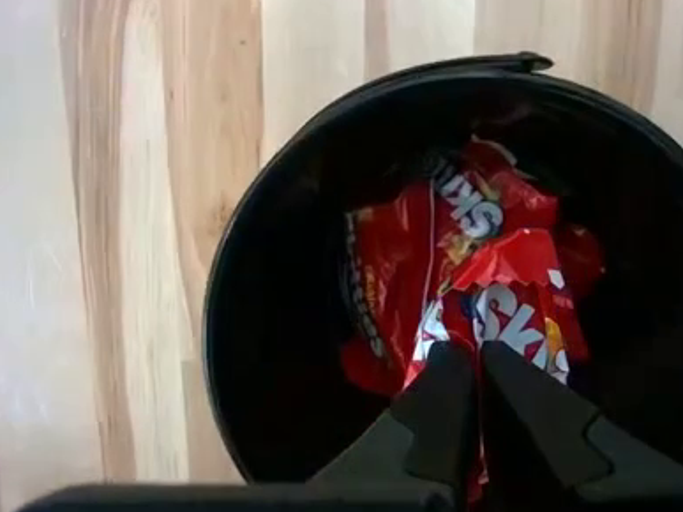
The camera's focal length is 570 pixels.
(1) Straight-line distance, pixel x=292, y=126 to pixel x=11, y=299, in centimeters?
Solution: About 15.7 centimeters.
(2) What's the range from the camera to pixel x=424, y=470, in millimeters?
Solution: It's 60 millimeters away.
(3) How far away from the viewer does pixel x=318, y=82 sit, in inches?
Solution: The camera is 9.8 inches from pixel x=318, y=82.
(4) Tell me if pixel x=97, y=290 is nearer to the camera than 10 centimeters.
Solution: No.
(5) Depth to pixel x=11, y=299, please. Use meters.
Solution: I'd estimate 0.291 meters.
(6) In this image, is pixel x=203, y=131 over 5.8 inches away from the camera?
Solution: Yes.
